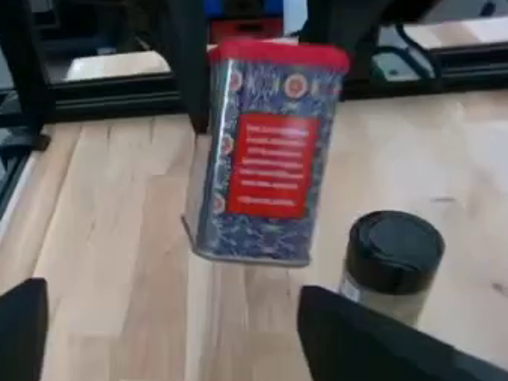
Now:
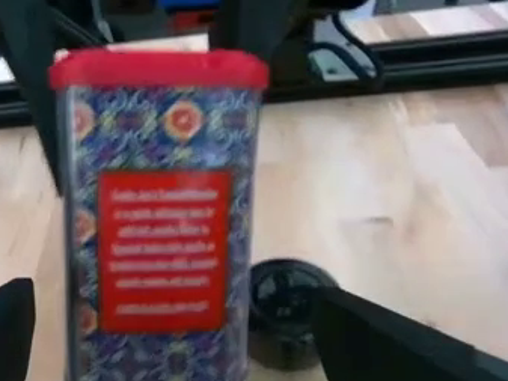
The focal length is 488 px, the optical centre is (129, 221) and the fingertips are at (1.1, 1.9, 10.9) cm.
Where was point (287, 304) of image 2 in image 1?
[394, 241]
